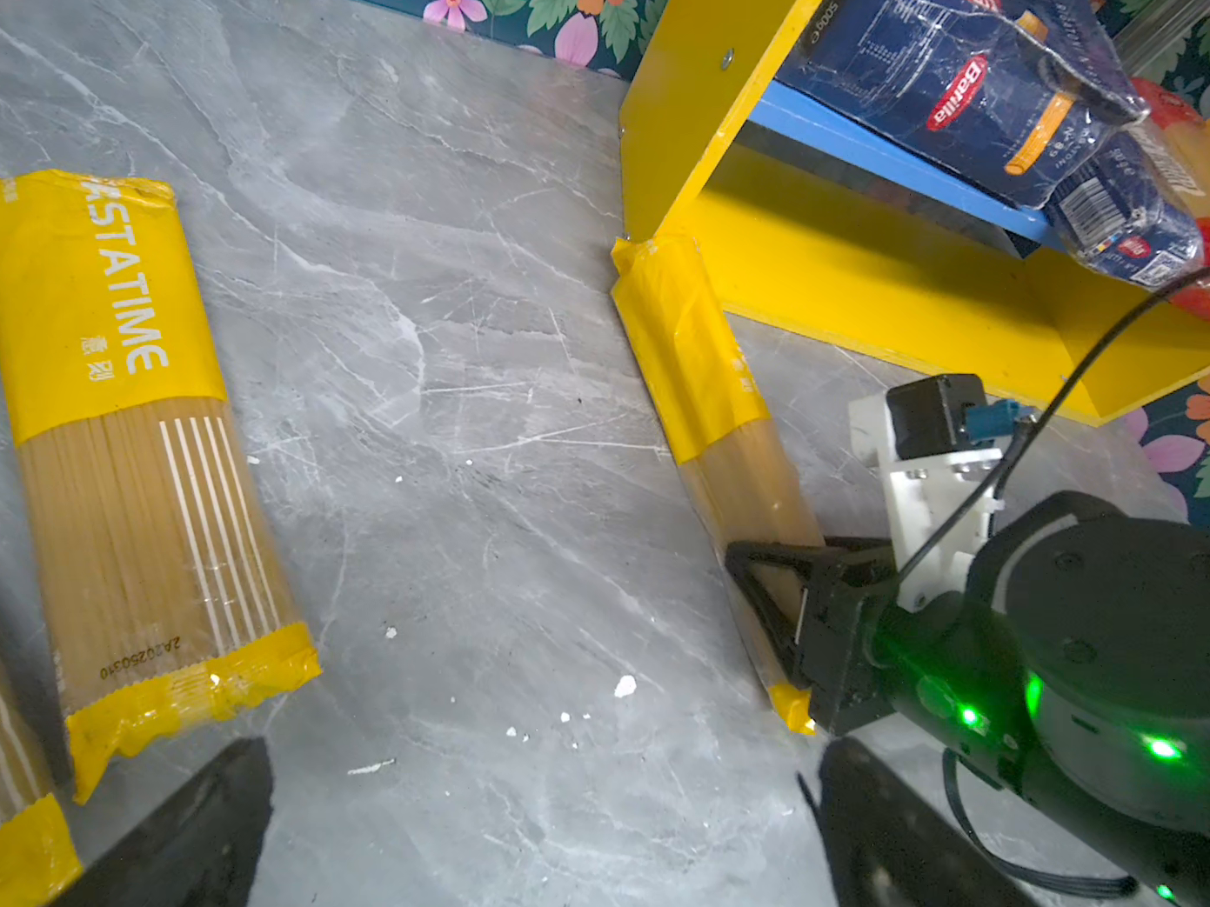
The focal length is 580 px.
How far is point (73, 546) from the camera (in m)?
0.221
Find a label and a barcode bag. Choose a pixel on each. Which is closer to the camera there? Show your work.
Label: at (99, 316), depth ~ 26.2 cm
Barcode bag: at (180, 638), depth ~ 21.6 cm
Depths: 21.6 < 26.2
Closer to the camera: barcode bag
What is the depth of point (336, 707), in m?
0.249
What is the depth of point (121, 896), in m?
0.062
